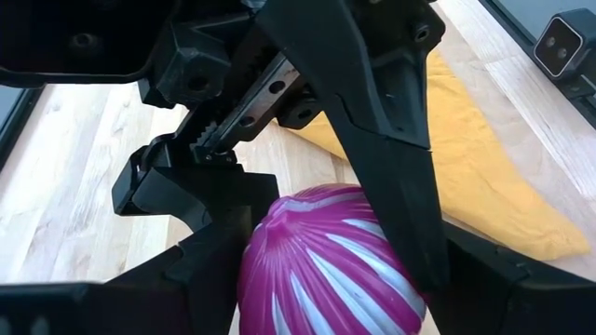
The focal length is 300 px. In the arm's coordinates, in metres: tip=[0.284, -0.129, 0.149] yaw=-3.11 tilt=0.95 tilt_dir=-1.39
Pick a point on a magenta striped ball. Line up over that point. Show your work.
Magenta striped ball: pixel (323, 285)
Spot straight below the gripper: (328, 222)
Gap right in the picture: about 0.001 m
Gap up in the picture: about -0.028 m
Picture right, in the arm's axes = (cos(yaw), sin(yaw)) = (cos(-3.11), sin(-3.11)) = (-1.000, -0.032)
Picture up, in the arm's axes = (-sin(yaw), cos(yaw)) = (0.032, -1.000)
Move = gap right * picture right + gap up * picture up = 0.001 * (-1.000, -0.032) + (-0.028) * (0.032, -1.000) = (-0.002, 0.028) m
New position = tip + move = (0.284, -0.129) + (-0.002, 0.028) = (0.282, -0.101) m
Length of the move = sqrt((-0.002)^2 + 0.028^2) = 0.028 m
Already lined up (within 0.02 m)? 0.028 >= 0.02, so no
